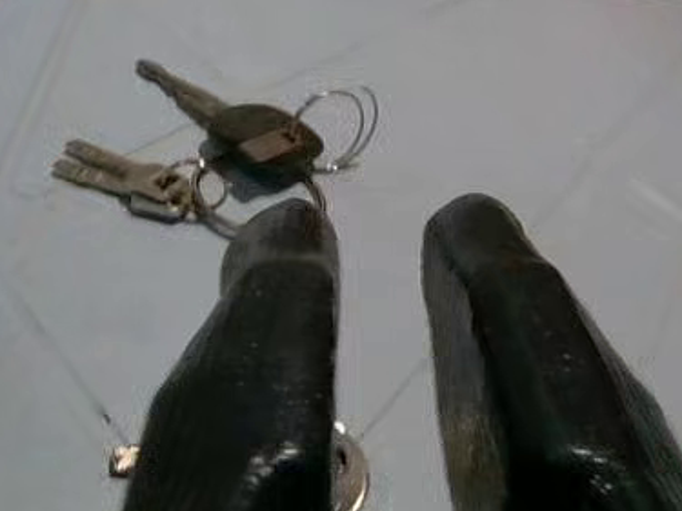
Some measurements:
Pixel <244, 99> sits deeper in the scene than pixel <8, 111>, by 3.6 cm.
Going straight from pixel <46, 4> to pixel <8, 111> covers 7.4 cm.
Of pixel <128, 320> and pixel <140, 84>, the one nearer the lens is pixel <128, 320>.
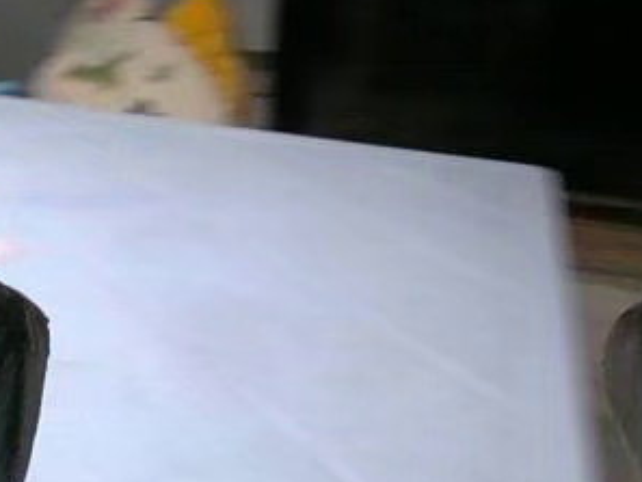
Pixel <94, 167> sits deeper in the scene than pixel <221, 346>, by 31.0 cm.
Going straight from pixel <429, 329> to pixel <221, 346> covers 12.6 cm.
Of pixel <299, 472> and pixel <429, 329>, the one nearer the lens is pixel <299, 472>.
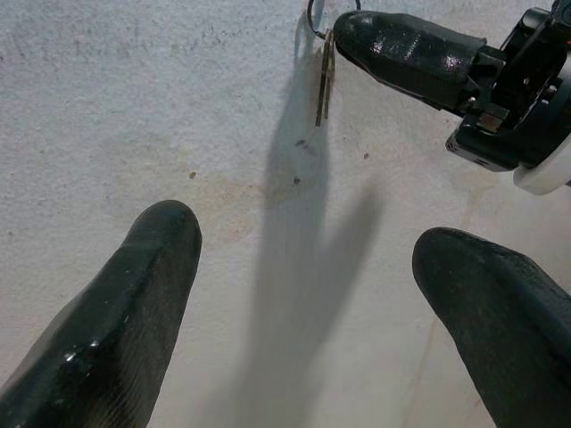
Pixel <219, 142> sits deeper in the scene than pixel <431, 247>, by 10.1 cm.
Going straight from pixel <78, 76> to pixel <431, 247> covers 15.7 cm.
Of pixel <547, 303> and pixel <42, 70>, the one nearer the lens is pixel <547, 303>.
